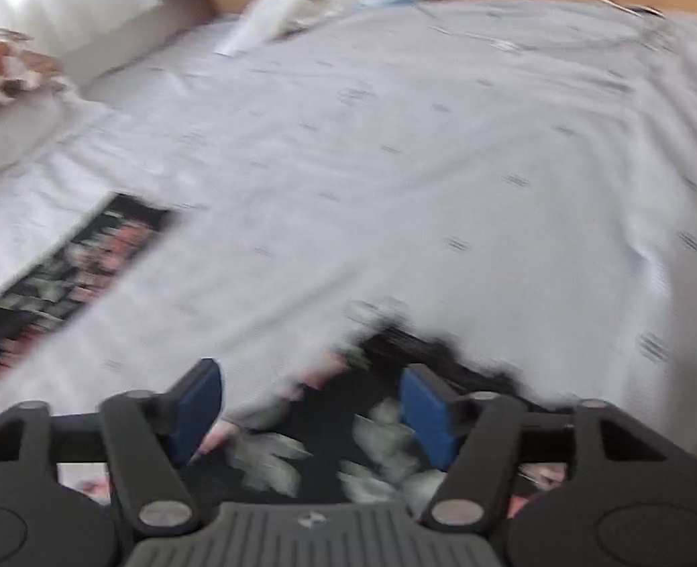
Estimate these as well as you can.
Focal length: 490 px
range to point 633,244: 303 millimeters
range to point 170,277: 467 millimeters
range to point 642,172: 319 millimeters
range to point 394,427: 279 millimeters
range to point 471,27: 681 millimeters
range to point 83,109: 1098 millimeters
